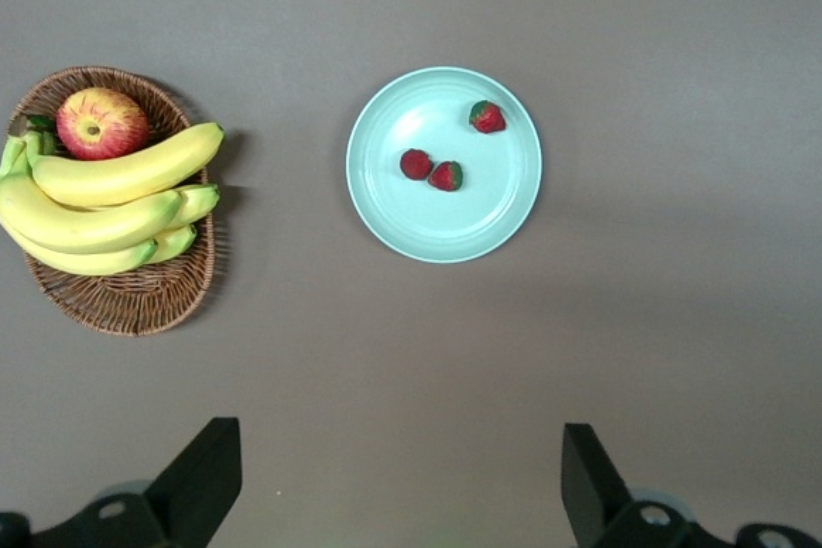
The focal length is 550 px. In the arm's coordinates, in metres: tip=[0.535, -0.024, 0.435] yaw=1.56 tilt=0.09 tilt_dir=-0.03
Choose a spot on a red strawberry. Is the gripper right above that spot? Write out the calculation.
Red strawberry: pixel (486, 117)
Where the gripper would land: (427, 233)
Gap right in the picture ≈ 0.061 m
Gap up in the picture ≈ 0.118 m
Picture right, in the arm's axes = (cos(yaw), sin(yaw)) = (cos(1.56), sin(1.56)) = (0.011, 1.000)
Picture up, in the arm's axes = (-sin(yaw), cos(yaw)) = (-1.000, 0.011)
Move = gap right × picture right + gap up × picture up = 0.061 × (0.011, 1.000) + 0.118 × (-1.000, 0.011) = (-0.117, 0.062) m
Goal = tip + move = (0.535, -0.024) + (-0.117, 0.062) = (0.418, 0.038) m
Length of the move = √((-0.117)² + 0.062²) = 0.132 m
Lined up (within 0.02 m)? 0.132 ≥ 0.02, so no
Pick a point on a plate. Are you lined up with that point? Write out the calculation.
Plate: pixel (421, 110)
Where the gripper would land: (427, 233)
Gap right in the picture ≈ -0.003 m
Gap up in the picture ≈ 0.127 m
Picture right, in the arm's axes = (cos(yaw), sin(yaw)) = (cos(1.56), sin(1.56)) = (0.011, 1.000)
Picture up, in the arm's axes = (-sin(yaw), cos(yaw)) = (-1.000, 0.011)
Move = gap right × picture right + gap up × picture up = -0.003 × (0.011, 1.000) + 0.127 × (-1.000, 0.011) = (-0.127, -0.002) m
Goal = tip + move = (0.535, -0.024) + (-0.127, -0.002) = (0.408, -0.026) m
Length of the move = √((-0.127)² + (-0.002)²) = 0.127 m
Lined up (within 0.02 m)? 0.127 ≥ 0.02, so no
